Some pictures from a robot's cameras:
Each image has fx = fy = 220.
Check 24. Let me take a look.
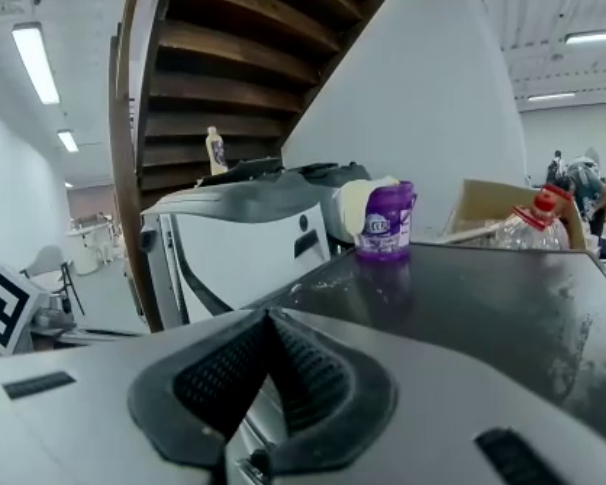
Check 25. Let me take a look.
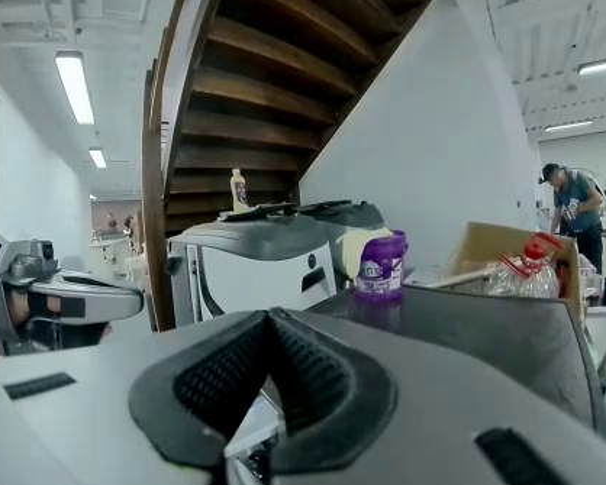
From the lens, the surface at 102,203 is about 3282 millimetres away.
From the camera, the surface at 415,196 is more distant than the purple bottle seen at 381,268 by 827 millimetres.
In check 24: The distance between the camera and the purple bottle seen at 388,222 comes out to 477 millimetres.
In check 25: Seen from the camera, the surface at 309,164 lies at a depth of 1953 millimetres.
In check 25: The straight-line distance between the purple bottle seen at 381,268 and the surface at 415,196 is 1056 millimetres.
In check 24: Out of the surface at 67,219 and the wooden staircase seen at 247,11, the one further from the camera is the surface at 67,219.
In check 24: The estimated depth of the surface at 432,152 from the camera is 1180 millimetres.
